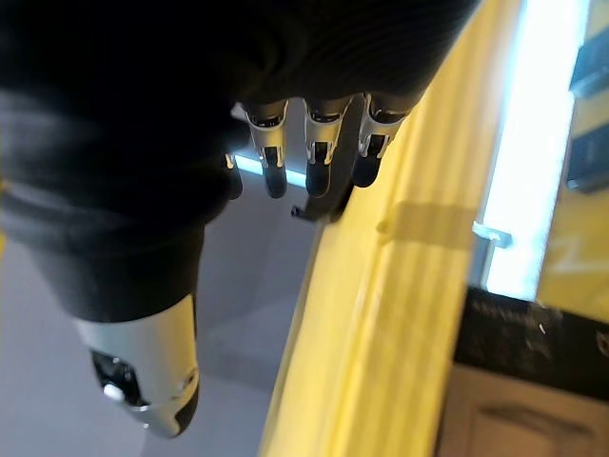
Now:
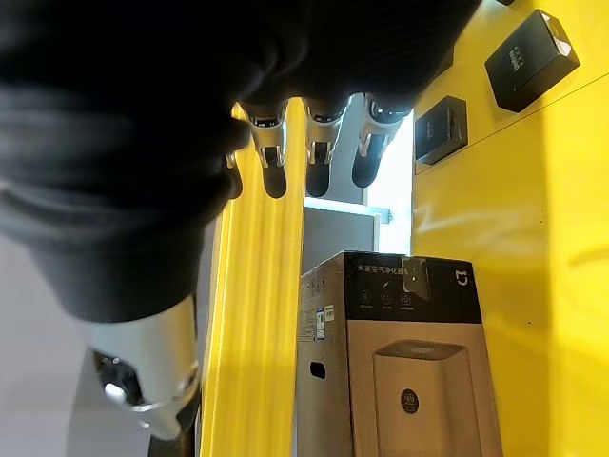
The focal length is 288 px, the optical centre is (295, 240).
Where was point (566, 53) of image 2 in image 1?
out of view
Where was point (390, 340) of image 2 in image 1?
[498, 398]
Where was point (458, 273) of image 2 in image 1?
[600, 336]
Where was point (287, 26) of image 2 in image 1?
on the gripper
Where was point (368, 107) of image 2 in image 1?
on the gripper
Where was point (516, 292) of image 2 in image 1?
out of view
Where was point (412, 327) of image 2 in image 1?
[529, 390]
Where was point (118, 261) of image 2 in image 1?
on the gripper
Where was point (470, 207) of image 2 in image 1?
out of view
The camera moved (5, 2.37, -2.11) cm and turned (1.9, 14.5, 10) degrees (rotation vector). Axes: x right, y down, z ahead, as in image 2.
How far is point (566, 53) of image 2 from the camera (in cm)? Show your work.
In image 1: out of view, so can't triangulate
Depth by eye ≈ 38.7 cm
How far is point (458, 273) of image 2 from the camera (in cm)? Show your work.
In image 1: (600, 336)
Lens distortion: too large to triangulate
Depth by eye ≈ 51.2 cm
